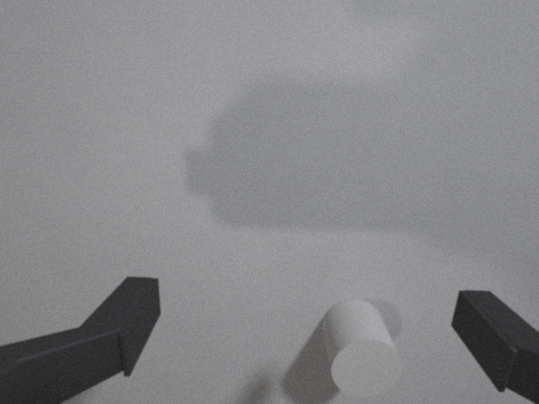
**Still short of the point at <404, 281> after the jaws advance 20cm straight ahead?**
No.

**What three-part shift, in the hand's frame, reaches the point at <76, 178> (centimetres)?**
Left 9.6cm; up 1.2cm; forward 7.4cm.

**Exercise: find the lateral displacement from the fingertips to the point at <400, 256>. Report lengths in centimetres.**
Right 5.1cm.

**How far in front of the end effector tip, along its axis, is the point at <400, 256> (centimetres)?**
7.5cm.

**Relative to where the hand is now, is the point at <404, 281> left or right?**
Right.

